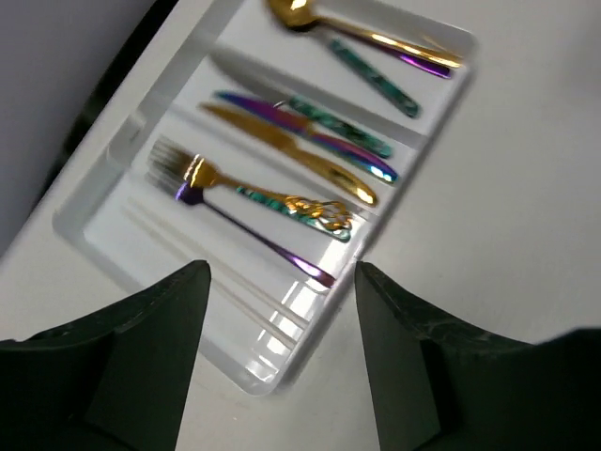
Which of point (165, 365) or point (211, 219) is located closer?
point (165, 365)

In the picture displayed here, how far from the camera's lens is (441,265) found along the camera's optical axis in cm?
31.1

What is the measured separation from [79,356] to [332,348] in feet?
0.910

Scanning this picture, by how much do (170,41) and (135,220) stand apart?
0.225 metres

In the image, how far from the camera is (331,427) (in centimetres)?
30.4

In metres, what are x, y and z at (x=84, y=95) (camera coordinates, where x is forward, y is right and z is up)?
(0.417, -0.238, 0.153)

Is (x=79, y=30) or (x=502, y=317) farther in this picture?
(x=79, y=30)

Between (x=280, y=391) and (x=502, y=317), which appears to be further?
(x=280, y=391)

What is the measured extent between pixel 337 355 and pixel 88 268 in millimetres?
285

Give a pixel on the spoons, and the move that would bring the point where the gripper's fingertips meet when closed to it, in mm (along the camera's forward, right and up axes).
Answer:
[366, 42], offset (223, 80, 206)

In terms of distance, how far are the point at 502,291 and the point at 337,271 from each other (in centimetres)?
13.5

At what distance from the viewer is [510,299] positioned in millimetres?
292

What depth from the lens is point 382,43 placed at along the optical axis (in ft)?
1.205

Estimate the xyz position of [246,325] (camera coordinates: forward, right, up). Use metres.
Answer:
(0.341, -0.043, -0.089)

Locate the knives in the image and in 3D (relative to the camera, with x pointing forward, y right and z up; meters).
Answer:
[291,141], at (0.365, -0.002, 0.087)

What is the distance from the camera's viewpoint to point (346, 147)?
1.138ft

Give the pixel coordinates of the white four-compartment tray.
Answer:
(252,378)

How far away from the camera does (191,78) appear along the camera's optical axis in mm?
416

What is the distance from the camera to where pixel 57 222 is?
423mm

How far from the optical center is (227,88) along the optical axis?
1.324 feet

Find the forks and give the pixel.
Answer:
[254,193]
